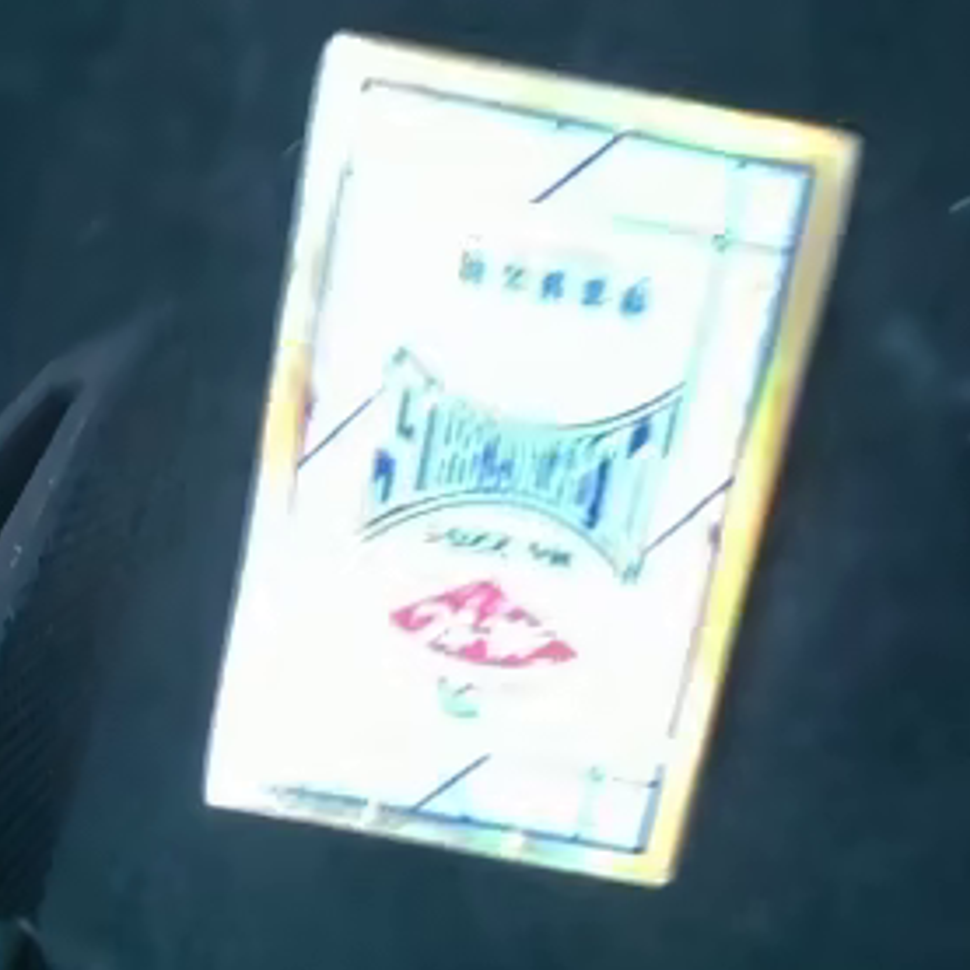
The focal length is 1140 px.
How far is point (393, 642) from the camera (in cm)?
13.7
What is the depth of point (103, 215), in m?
0.144
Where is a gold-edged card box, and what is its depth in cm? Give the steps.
Location: (537, 541)
Edges: (448, 847), (592, 87)
Size in pixels = √((592 − 448)² + (847 − 87)²) = 774 px
Physical size ≈ 9.3 cm
Depth = focal length × physical size / size in pixels = 1140 × 9.3 / 774 = 13.7 cm
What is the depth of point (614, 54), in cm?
13.8
